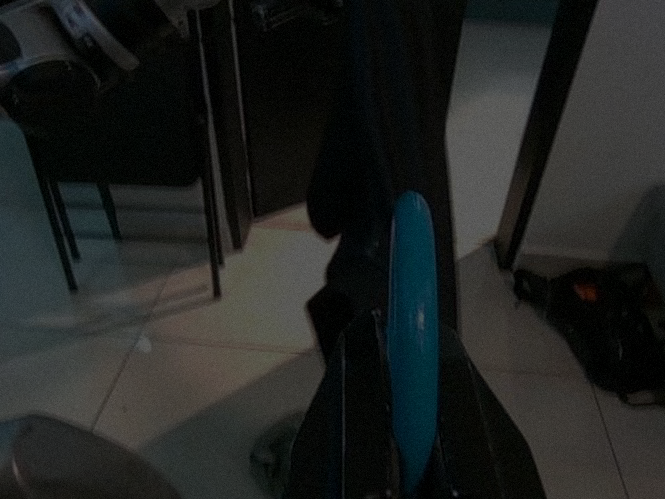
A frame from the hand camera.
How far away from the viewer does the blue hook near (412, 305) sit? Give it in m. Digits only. 0.072
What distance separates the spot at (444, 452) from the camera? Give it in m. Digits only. 0.068
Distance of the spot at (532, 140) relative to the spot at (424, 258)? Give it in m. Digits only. 1.287
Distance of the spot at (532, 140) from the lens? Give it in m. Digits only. 1.251
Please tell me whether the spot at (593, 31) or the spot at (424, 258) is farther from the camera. spot at (593, 31)
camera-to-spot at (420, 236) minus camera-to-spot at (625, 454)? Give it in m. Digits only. -0.948
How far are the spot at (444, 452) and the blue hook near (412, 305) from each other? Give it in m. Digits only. 0.019
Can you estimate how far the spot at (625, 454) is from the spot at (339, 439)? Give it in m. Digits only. 1.181
